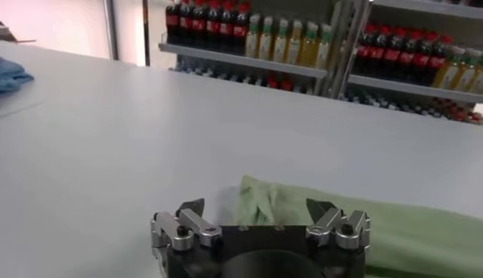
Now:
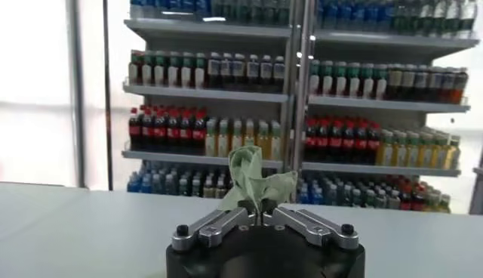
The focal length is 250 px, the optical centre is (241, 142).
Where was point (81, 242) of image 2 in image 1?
[138, 106]
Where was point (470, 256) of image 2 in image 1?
out of view
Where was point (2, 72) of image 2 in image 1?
out of view
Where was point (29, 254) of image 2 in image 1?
[94, 107]
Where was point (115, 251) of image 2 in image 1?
[173, 116]
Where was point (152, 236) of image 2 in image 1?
[206, 109]
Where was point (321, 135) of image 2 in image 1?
[377, 45]
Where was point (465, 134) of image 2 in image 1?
out of view
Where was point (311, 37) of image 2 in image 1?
out of view
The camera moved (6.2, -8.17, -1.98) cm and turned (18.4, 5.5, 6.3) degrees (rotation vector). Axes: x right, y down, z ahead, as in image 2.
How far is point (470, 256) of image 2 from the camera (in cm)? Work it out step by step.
Match in image 1: out of view, so can't triangulate
Depth by eye ≈ 47.8 cm
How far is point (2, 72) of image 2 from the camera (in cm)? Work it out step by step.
Match in image 1: out of view, so can't triangulate
Depth by eye ≈ 190.7 cm
